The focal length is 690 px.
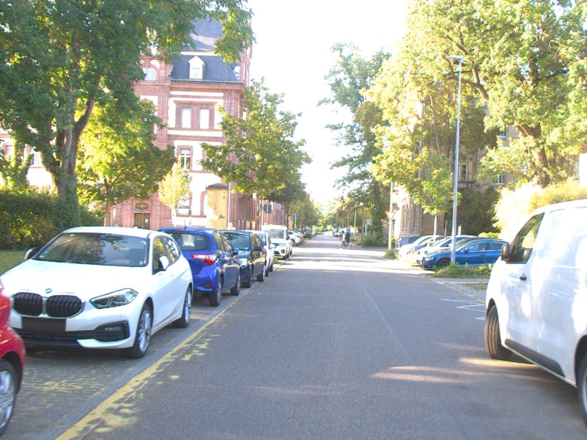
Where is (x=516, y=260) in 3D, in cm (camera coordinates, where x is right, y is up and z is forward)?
(267, -46, 819)

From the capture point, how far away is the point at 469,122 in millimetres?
69144

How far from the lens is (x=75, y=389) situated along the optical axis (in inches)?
258

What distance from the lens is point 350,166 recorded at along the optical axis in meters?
74.9

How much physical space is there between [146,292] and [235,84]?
63.5 metres

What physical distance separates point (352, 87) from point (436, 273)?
2075 inches

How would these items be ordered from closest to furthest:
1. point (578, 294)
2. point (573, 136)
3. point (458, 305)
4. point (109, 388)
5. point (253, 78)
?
point (578, 294)
point (109, 388)
point (458, 305)
point (253, 78)
point (573, 136)

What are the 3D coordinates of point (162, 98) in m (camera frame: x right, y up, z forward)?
(-13.16, 11.70, 70.27)

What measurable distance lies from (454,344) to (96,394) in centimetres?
527

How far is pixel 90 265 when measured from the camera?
28.2 feet

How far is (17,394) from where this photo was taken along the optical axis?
5.10 m

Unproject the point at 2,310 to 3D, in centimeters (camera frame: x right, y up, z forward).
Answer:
(-203, -60, 489)

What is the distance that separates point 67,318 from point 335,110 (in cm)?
7375

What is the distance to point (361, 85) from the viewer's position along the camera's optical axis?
73063 millimetres

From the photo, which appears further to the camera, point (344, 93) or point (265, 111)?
point (344, 93)

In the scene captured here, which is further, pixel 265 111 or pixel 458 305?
pixel 265 111

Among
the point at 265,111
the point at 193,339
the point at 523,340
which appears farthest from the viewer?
the point at 265,111

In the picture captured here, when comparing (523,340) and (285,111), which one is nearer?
(523,340)

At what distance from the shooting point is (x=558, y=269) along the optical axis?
259 inches

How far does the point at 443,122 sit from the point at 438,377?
197ft

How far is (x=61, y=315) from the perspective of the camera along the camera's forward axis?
7399mm

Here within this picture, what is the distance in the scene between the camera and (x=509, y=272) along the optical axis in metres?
8.25

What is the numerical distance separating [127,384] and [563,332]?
422 cm
